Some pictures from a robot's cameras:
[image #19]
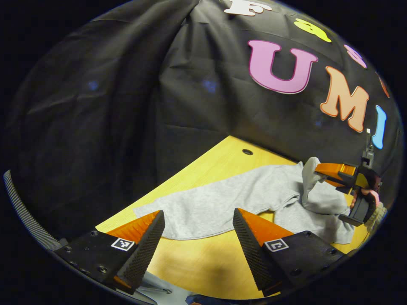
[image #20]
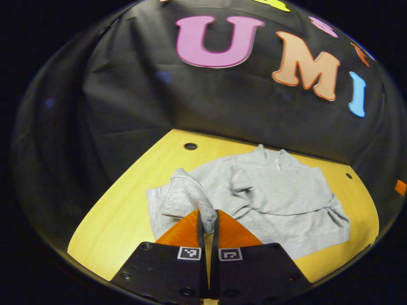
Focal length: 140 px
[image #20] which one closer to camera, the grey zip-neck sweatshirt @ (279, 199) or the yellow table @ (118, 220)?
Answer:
the yellow table
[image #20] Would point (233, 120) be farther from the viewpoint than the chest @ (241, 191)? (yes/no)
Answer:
yes
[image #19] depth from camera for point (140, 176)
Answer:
680 millimetres
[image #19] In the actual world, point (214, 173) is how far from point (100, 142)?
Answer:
424 millimetres
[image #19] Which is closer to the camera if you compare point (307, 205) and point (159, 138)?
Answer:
point (307, 205)
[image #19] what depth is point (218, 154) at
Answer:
525 millimetres
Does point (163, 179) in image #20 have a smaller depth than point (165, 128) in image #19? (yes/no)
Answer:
yes
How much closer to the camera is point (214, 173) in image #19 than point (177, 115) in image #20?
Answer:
132 millimetres
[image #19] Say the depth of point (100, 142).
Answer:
383 millimetres
